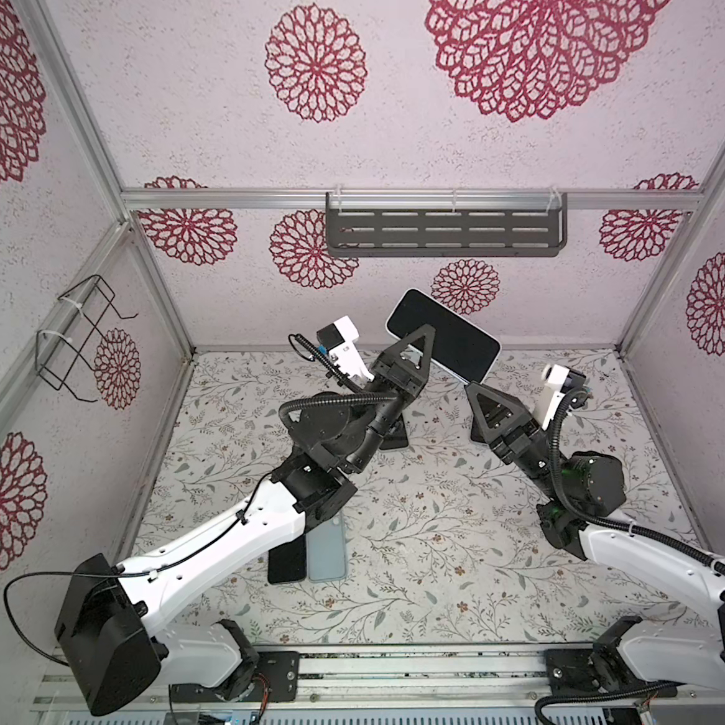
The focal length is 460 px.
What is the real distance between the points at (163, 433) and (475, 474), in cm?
74.9
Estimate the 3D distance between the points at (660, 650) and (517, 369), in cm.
72.4
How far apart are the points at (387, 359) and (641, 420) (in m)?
0.819
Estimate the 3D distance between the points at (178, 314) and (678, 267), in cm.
120.4
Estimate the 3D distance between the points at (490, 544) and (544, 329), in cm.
63.1
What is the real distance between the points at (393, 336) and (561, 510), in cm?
32.5
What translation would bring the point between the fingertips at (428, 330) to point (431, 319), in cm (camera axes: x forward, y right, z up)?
0.3, 0.4, 1.4
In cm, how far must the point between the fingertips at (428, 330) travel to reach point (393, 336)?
5.0
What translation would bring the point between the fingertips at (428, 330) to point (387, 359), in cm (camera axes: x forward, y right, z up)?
-6.0, -5.5, -4.2
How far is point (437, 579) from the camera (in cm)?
86.0
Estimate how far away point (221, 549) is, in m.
0.460
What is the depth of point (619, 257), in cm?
108.5
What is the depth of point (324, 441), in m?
0.475
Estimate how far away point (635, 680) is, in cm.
64.0
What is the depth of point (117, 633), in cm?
38.7
